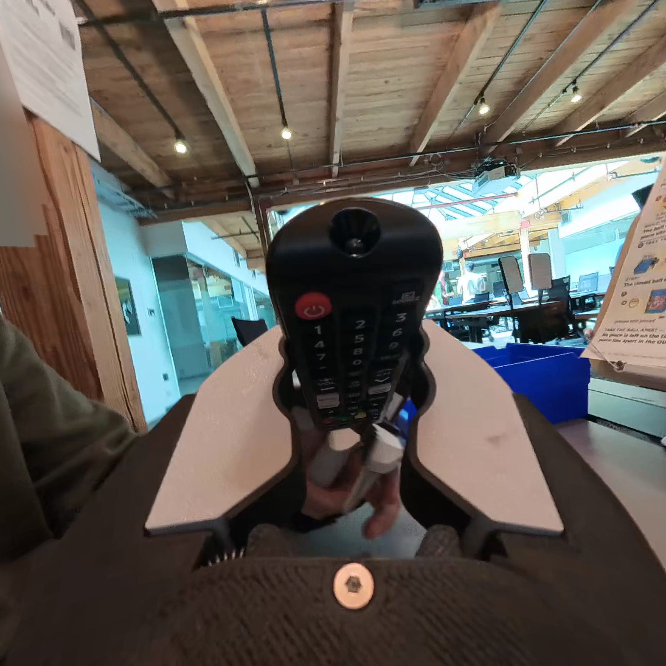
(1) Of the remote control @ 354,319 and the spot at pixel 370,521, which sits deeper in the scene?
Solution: spot at pixel 370,521
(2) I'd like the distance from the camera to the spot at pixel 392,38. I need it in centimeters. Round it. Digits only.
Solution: 332
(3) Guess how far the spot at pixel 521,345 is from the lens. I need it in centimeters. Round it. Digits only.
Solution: 63
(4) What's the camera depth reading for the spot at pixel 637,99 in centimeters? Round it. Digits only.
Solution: 481
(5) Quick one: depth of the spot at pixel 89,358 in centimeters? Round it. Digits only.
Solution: 85
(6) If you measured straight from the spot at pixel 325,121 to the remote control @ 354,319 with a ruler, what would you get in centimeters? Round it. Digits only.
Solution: 507
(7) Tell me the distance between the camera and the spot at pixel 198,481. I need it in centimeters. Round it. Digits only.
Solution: 7
